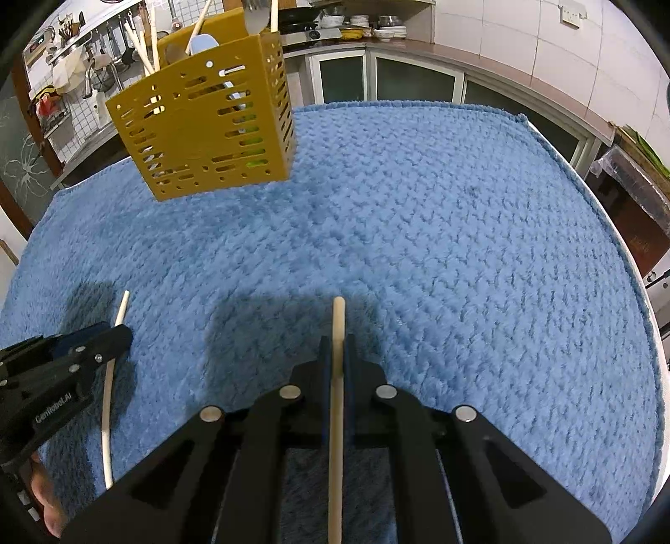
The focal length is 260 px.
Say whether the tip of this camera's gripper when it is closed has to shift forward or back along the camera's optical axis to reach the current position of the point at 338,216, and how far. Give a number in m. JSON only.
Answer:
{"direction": "forward", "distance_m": 0.050}

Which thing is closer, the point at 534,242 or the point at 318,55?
the point at 534,242

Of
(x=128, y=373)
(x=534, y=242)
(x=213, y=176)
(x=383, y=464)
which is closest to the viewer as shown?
(x=383, y=464)

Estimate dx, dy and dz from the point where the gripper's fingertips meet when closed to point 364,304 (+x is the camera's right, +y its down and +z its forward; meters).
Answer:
(0.015, -0.021, 0.013)

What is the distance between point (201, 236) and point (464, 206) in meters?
0.207

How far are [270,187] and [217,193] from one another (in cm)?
5.3

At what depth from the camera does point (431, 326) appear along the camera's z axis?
0.131m

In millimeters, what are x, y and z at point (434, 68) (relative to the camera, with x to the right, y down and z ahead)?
(374, -784, 689)

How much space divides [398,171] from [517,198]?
114mm

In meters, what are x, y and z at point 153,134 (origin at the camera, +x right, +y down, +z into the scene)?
(-0.156, -0.121, 0.155)

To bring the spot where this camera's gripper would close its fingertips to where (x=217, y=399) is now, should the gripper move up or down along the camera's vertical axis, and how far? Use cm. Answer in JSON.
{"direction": "down", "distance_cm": 3.0}

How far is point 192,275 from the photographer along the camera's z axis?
161 millimetres

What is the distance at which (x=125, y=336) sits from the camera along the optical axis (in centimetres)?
12.8

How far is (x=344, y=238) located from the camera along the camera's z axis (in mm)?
168

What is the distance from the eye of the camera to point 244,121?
16.2cm

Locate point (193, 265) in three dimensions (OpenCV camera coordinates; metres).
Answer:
(-0.103, -0.007, 0.166)

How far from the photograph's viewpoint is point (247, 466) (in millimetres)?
47

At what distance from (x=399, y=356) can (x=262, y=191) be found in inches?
6.55

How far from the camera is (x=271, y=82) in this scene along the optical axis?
144 millimetres

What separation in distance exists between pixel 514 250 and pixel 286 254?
0.161 meters

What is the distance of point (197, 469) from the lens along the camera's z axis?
0.142 ft

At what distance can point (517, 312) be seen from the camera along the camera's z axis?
0.130 metres

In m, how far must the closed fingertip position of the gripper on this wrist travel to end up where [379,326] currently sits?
0.024

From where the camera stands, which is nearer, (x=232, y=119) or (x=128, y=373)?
(x=128, y=373)

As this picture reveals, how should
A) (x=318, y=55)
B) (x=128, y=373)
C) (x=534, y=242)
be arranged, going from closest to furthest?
(x=128, y=373) < (x=534, y=242) < (x=318, y=55)

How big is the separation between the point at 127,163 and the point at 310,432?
48.5 centimetres

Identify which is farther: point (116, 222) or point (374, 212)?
point (116, 222)
